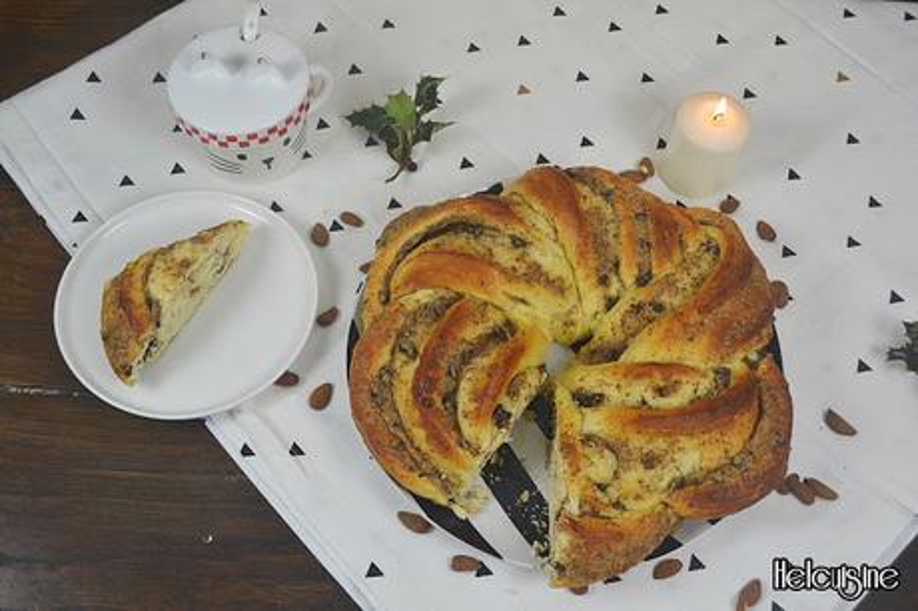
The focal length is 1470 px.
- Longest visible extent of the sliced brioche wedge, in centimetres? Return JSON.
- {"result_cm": 13.1}
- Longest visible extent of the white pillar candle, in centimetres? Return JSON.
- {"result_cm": 8.1}
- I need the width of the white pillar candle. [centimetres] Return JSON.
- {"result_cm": 5.2}
